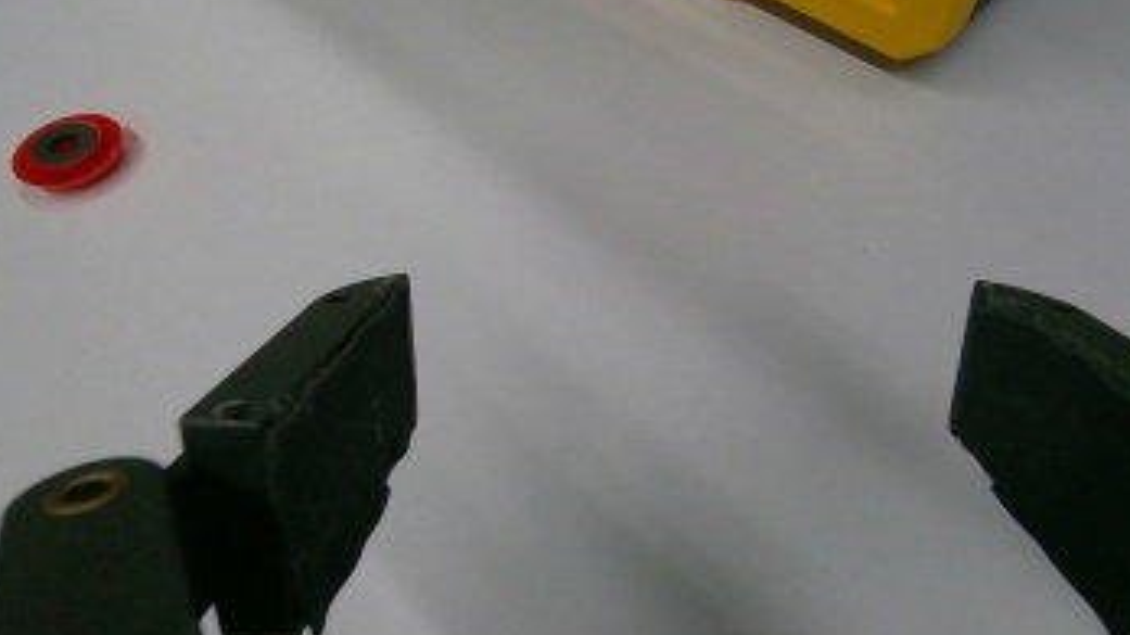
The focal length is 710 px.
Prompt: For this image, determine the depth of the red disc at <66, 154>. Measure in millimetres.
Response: 205mm from the camera.

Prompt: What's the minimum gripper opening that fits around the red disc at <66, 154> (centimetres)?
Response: It measures about 3.0cm.

